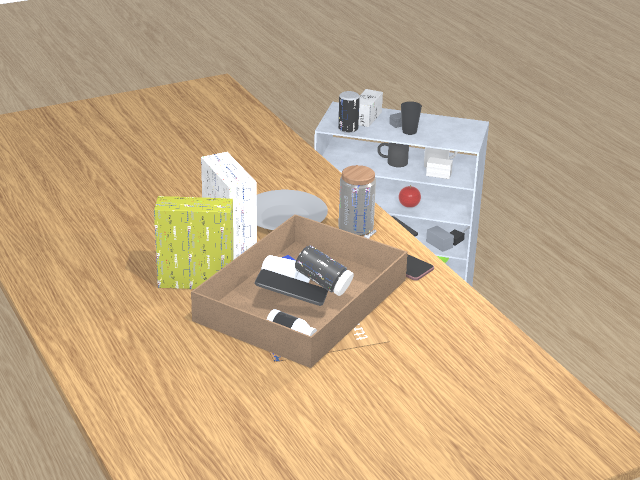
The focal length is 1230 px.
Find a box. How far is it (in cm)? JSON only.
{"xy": [192, 239], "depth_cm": 266.8}
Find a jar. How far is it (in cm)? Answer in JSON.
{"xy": [357, 200], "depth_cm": 289.8}
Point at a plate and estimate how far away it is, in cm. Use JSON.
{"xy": [287, 205], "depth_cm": 306.3}
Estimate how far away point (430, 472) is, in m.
2.234
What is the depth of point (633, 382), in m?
4.001
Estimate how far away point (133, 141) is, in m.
3.363
